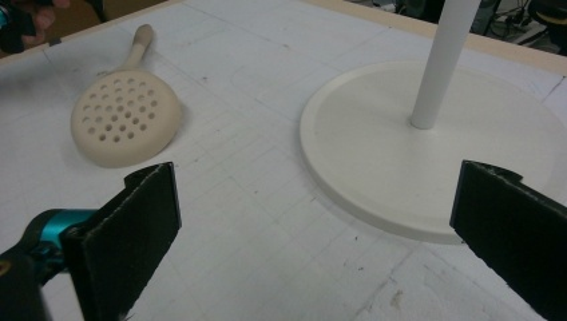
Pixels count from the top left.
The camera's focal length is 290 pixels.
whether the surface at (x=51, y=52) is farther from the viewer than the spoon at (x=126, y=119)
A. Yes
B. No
A
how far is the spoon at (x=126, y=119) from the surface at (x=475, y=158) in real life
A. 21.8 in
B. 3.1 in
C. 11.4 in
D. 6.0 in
C
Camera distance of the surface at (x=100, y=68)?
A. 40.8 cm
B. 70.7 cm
A
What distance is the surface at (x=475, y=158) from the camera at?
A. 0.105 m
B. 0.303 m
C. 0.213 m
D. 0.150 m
C
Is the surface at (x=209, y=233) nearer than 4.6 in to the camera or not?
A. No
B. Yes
A
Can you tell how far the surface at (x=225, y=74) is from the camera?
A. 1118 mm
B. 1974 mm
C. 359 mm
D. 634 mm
C
